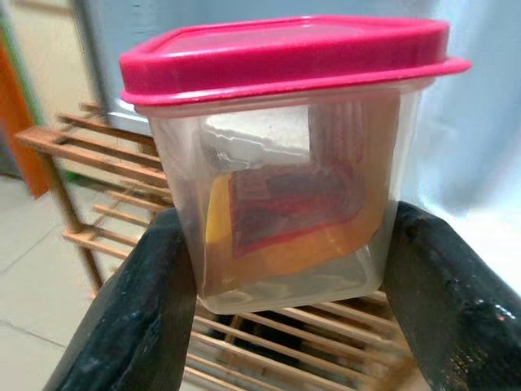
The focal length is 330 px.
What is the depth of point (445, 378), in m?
0.064
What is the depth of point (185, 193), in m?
0.070
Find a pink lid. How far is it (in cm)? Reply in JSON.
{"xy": [278, 56], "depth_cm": 5.5}
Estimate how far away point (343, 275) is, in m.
0.088
